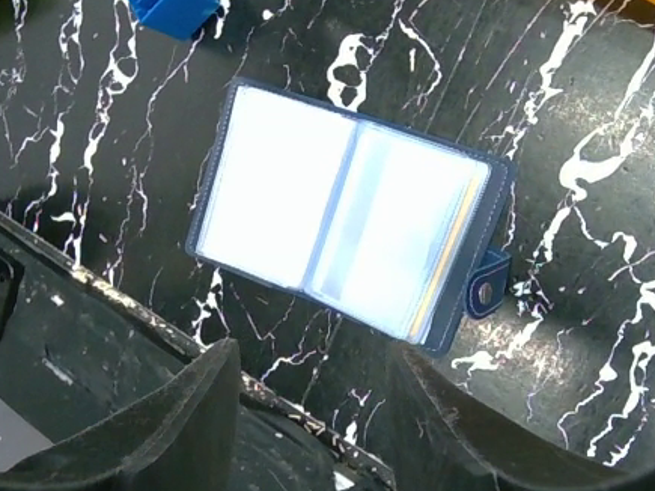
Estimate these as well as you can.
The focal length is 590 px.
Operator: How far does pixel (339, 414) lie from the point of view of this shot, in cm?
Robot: Approximately 32.7 cm.
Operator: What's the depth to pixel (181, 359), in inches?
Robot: Approximately 14.8 in.
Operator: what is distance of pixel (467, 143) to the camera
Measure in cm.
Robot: Approximately 29.2 cm.
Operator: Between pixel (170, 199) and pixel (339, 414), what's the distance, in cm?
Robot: Approximately 16.8 cm.
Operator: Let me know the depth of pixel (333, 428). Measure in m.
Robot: Approximately 0.329 m.
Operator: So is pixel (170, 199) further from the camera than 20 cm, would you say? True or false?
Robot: True.
